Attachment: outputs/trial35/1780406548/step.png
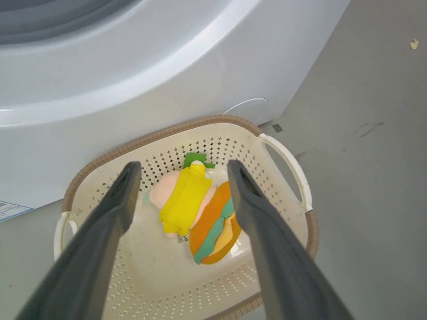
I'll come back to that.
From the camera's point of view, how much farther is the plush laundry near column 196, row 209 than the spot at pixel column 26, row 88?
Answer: The gap is 0.156 meters.
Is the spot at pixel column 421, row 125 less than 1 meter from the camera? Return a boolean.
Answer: true
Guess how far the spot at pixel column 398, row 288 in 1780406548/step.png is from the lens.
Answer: Roughly 0.391 meters.
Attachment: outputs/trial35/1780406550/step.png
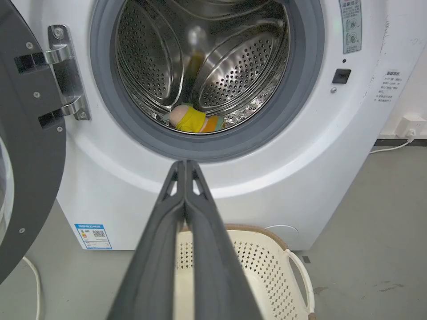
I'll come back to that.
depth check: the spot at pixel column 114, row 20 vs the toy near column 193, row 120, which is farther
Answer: The toy near column 193, row 120 sits farther back.
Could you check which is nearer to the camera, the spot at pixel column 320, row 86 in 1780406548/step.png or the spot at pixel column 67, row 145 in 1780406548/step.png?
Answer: Pretty sure it's the spot at pixel column 67, row 145 in 1780406548/step.png.
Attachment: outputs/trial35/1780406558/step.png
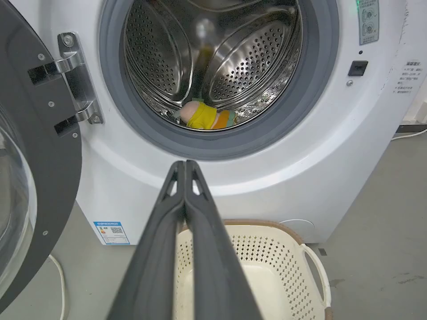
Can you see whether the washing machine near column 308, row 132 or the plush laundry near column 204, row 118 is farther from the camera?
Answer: It's the plush laundry.
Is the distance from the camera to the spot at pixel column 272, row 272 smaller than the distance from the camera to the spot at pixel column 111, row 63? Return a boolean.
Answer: false
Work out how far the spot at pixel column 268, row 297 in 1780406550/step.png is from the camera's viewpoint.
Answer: It's roughly 0.527 meters from the lens.
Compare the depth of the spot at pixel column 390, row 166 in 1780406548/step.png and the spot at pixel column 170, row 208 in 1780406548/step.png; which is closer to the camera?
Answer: That would be the spot at pixel column 170, row 208 in 1780406548/step.png.
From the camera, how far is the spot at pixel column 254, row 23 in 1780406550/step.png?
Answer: 0.602 meters, roughly.
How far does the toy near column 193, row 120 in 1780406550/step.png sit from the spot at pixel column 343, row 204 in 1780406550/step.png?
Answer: My estimate is 0.618 meters.
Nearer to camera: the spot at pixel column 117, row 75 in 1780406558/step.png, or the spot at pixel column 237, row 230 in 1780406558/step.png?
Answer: That would be the spot at pixel column 117, row 75 in 1780406558/step.png.
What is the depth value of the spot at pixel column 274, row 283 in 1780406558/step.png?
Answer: The camera is 0.555 meters from the spot at pixel column 274, row 283 in 1780406558/step.png.
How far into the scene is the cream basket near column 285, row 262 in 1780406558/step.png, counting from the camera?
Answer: 0.533 meters from the camera.
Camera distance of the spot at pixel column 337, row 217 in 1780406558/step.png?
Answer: I'd say 0.540 meters.
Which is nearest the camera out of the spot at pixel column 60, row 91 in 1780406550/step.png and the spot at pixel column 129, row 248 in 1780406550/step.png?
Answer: The spot at pixel column 60, row 91 in 1780406550/step.png, it seems.
